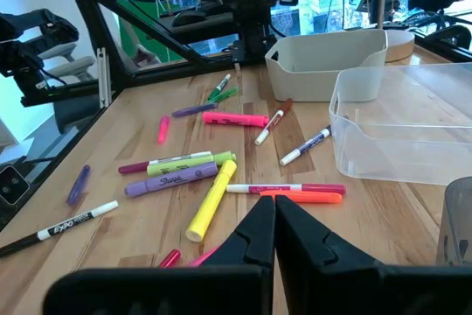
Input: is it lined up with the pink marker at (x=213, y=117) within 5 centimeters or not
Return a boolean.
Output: False
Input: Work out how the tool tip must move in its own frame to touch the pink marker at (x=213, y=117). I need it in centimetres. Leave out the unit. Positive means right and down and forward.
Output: (-7, +5, +39)
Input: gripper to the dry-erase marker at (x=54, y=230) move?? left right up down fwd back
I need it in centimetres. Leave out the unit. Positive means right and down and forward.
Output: (-24, +14, +18)
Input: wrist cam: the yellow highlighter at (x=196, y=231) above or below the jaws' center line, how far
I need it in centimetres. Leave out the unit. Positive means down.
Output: +11
